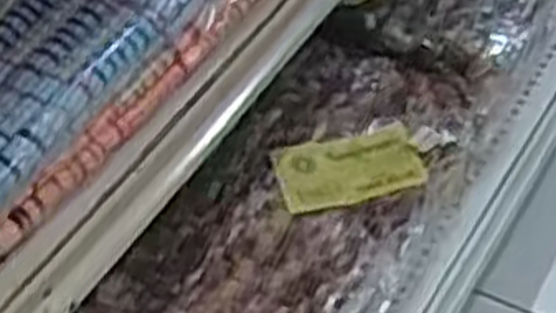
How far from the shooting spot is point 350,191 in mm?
767

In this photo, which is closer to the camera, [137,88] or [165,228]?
[137,88]

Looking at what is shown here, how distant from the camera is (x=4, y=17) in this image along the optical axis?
0.568m

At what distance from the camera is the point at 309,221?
75.2cm

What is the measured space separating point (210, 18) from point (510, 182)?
0.337 metres

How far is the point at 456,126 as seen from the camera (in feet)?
2.652

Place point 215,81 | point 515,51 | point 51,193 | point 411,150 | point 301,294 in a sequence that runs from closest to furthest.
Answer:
point 51,193, point 215,81, point 301,294, point 411,150, point 515,51

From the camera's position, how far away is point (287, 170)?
78.0cm

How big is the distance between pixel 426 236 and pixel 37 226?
338 millimetres

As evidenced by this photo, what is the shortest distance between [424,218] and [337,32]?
0.187m

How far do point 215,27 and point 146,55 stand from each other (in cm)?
6.1

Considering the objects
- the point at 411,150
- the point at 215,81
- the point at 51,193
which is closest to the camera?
the point at 51,193

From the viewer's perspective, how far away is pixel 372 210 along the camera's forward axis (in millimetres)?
757

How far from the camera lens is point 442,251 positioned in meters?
0.780

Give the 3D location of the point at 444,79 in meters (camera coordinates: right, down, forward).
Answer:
(0.127, -0.059, 0.842)

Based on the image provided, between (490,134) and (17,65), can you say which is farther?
(490,134)

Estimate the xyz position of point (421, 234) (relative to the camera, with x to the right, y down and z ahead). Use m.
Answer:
(0.100, 0.054, 0.771)

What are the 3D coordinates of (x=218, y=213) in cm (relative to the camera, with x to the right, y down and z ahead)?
(-4.1, 3.9, 75.5)

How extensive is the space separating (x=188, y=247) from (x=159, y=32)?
0.685 feet

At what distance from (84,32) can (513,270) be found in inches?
36.19

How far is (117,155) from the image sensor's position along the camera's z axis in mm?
556

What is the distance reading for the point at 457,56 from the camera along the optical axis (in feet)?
2.789
